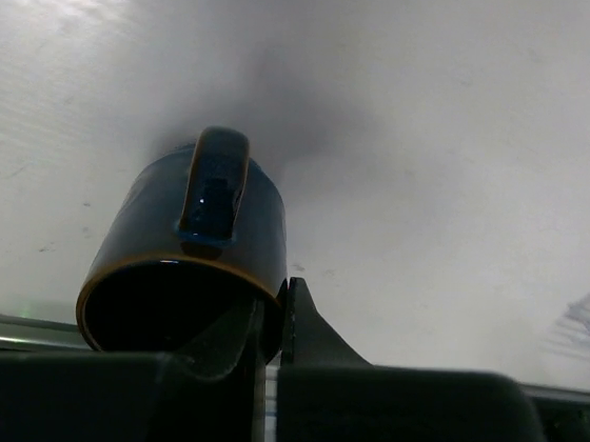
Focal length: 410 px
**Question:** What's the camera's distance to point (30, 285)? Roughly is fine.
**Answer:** Around 8 in.

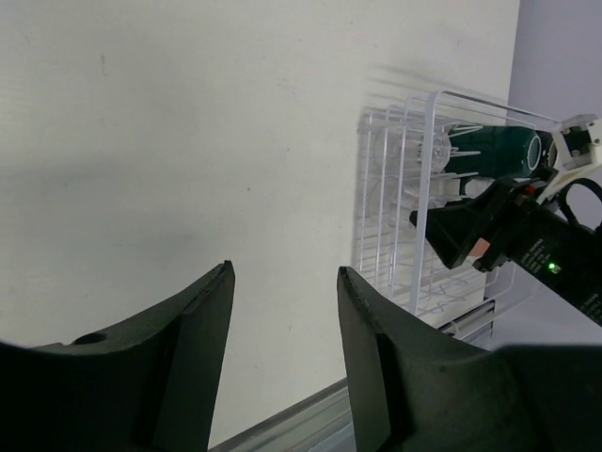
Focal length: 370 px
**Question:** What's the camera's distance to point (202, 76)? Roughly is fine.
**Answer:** Around 13 in.

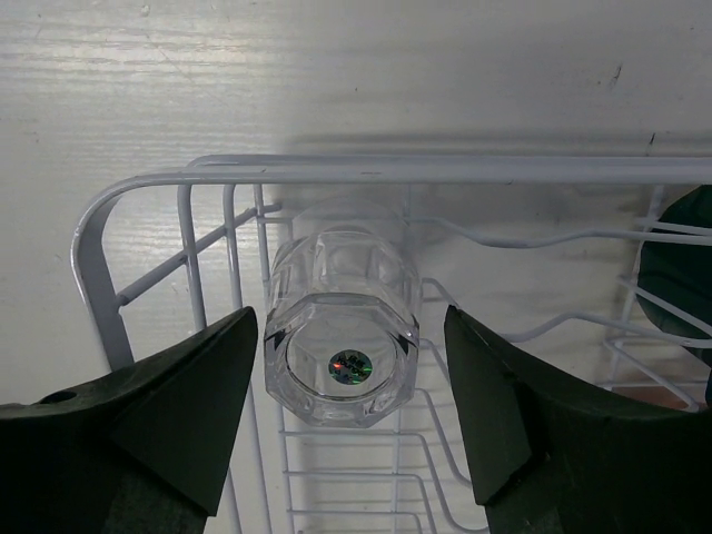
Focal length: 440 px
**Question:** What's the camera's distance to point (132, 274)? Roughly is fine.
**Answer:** Around 9 in.

